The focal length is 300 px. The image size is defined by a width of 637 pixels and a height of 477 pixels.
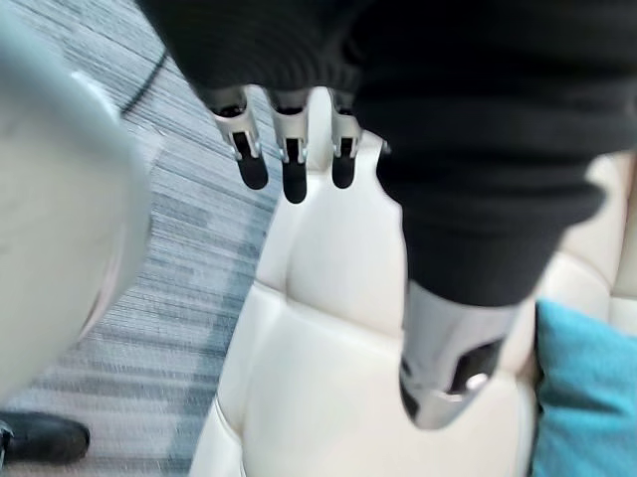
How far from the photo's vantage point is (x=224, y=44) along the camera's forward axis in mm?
65

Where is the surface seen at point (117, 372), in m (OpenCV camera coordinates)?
(-0.329, 0.200, 0.474)

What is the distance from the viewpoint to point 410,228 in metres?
0.06

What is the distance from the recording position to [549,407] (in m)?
0.36

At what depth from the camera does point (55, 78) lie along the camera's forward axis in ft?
0.43

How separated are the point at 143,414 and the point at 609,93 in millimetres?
635

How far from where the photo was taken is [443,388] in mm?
74

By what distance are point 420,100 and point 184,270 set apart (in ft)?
1.83

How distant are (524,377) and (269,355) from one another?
303 mm

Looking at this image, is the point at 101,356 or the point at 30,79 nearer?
the point at 30,79

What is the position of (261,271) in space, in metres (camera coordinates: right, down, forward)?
(-0.112, 0.044, 0.512)

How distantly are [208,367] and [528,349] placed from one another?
498 mm

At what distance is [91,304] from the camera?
0.17 meters

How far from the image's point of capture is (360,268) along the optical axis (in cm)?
30.9

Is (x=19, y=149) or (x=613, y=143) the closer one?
(x=613, y=143)

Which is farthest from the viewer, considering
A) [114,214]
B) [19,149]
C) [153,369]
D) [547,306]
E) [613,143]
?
[153,369]

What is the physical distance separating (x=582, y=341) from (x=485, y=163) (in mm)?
434

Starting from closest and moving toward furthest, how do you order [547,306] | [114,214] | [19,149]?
[19,149] < [114,214] < [547,306]

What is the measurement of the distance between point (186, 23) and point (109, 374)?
56.8cm

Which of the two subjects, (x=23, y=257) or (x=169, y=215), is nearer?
(x=23, y=257)

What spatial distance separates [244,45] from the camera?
0.209ft

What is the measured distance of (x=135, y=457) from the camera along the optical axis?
482 mm

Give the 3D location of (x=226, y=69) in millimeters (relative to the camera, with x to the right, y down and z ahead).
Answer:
(-24, -42, 72)
